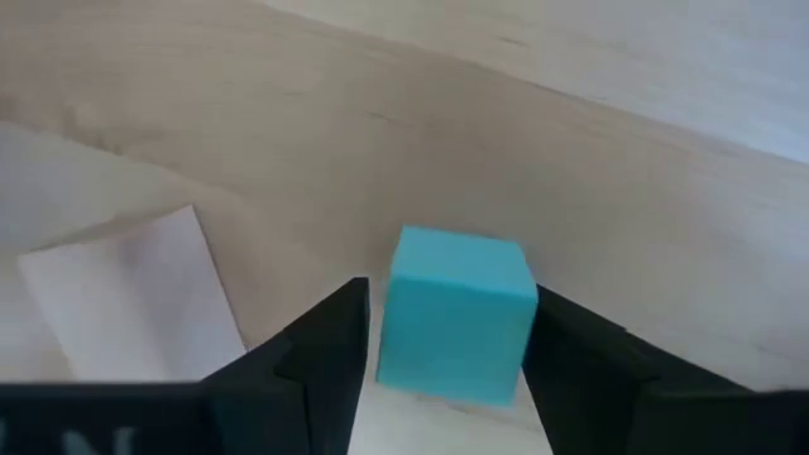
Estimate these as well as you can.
Q: If a divider is placed between the pale tan block at (125, 297) and the teal block at (453, 312), on which side of it in the image does the pale tan block at (125, 297) end up, left or right?
A: left
Q: To grab the pale tan block at (125, 297) from the side while staying clear of the teal block at (453, 312), approach from its left or right side, camera's view?
A: left
